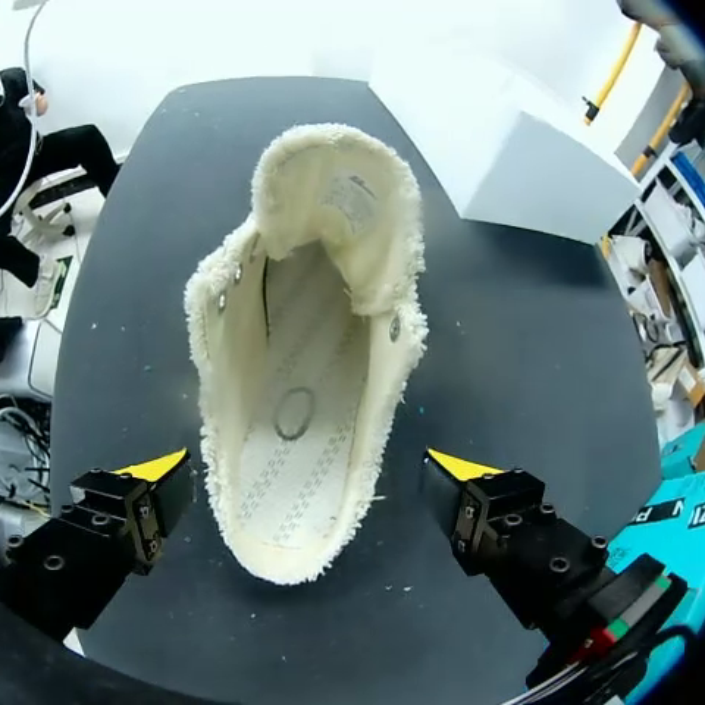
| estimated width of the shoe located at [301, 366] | 8.2 cm. |
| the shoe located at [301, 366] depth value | 19.2 cm. |
